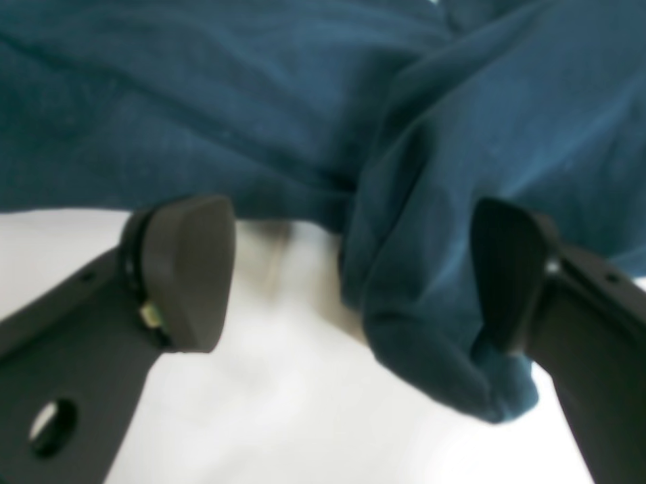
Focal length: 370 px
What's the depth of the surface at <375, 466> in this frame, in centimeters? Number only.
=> 17.4
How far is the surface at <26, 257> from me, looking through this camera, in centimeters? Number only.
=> 19.9
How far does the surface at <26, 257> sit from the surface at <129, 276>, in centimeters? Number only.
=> 17.0
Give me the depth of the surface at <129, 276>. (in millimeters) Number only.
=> 73
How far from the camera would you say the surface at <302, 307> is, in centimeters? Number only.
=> 19.1
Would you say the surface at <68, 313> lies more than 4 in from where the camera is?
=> No
